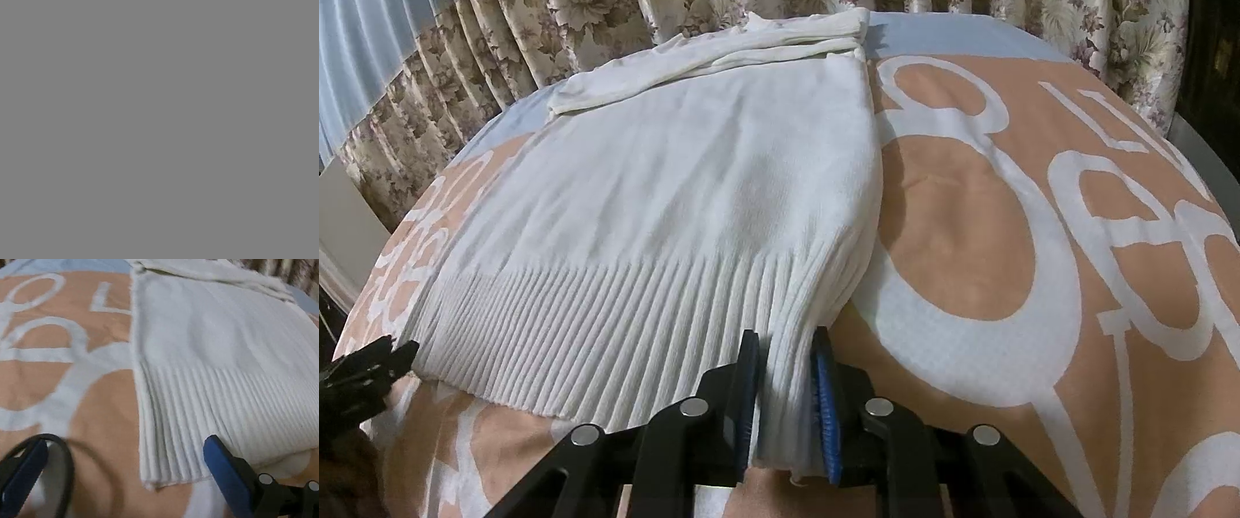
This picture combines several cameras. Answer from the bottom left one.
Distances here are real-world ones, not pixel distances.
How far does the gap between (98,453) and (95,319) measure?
0.499 ft

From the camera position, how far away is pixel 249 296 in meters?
0.32

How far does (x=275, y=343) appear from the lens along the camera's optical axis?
22.0 centimetres

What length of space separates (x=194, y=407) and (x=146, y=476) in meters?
0.06

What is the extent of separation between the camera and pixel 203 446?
0.389 ft

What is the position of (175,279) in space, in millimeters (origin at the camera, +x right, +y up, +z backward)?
(35, 189, -314)

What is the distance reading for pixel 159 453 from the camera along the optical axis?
0.11 metres

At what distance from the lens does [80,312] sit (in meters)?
0.21

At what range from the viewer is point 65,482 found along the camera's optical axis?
9.4cm

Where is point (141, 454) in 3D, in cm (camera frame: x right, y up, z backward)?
(-1.0, -3.7, -10.9)

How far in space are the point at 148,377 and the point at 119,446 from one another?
5.4cm

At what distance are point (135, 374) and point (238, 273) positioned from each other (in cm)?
40.9

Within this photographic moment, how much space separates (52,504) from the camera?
8.4 cm

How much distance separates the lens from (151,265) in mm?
312

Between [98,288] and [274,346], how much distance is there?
10.08 inches

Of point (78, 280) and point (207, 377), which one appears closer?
point (207, 377)

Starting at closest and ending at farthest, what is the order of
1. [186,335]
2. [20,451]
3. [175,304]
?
[20,451]
[186,335]
[175,304]

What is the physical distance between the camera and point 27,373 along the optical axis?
0.14m

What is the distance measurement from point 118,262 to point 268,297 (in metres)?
0.33

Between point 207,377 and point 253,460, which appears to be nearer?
point 253,460

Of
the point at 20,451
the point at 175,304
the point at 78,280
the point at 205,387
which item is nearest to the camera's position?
the point at 20,451

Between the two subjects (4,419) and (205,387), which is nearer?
(4,419)

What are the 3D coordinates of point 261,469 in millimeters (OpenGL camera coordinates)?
(71, -55, -116)
